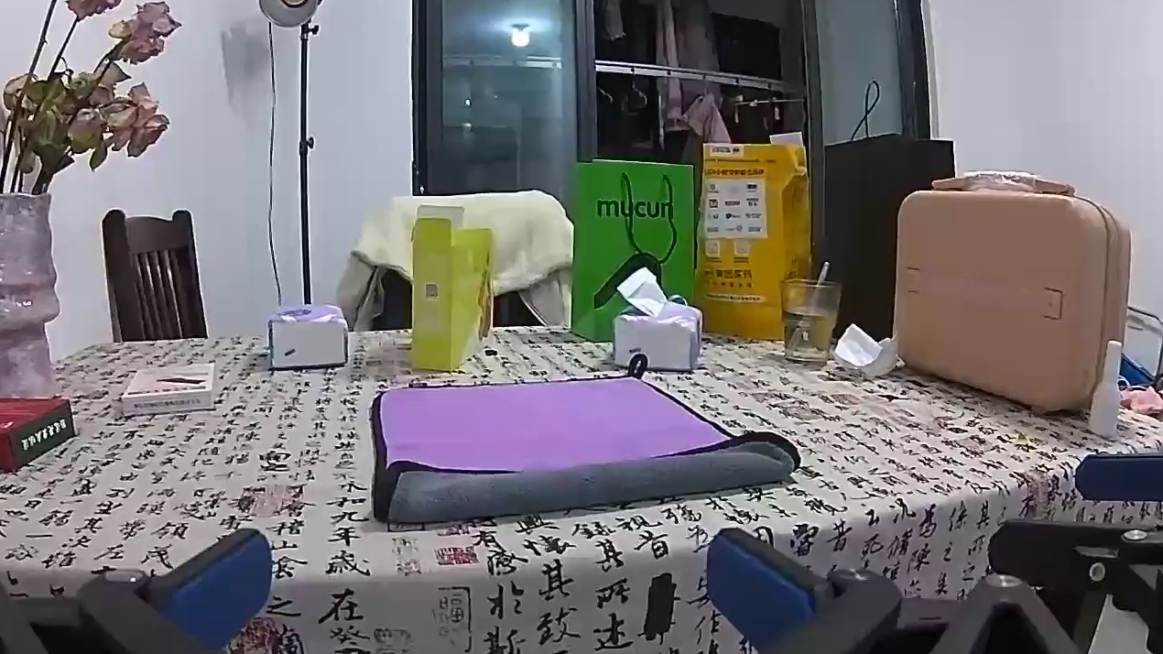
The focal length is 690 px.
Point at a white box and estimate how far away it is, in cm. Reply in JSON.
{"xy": [309, 336], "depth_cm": 84.0}
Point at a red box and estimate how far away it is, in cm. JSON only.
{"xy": [8, 431], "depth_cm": 46.4}
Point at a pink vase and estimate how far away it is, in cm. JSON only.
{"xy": [3, 287], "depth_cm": 60.0}
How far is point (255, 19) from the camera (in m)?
1.97
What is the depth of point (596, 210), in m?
0.99
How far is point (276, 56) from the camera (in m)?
2.00
